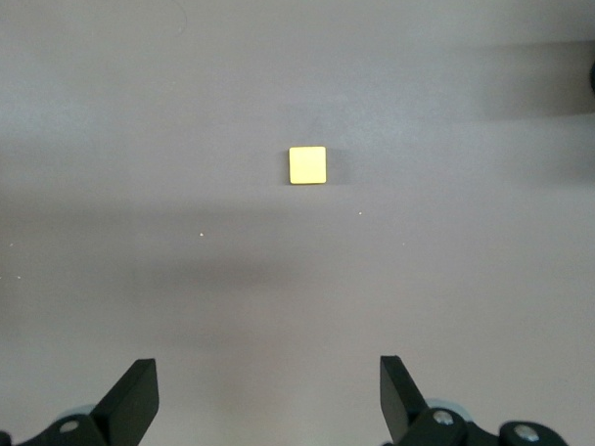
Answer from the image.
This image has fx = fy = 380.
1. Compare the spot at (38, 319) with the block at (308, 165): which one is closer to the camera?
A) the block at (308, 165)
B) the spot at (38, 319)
A
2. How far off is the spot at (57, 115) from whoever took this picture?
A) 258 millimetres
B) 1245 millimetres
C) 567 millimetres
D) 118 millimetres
C
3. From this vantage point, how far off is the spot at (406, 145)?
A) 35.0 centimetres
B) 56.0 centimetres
B
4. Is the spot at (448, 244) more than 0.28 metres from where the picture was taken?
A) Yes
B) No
A
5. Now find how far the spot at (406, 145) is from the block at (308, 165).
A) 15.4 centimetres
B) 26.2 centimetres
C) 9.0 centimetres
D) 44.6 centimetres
A
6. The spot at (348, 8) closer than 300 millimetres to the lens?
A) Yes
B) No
B
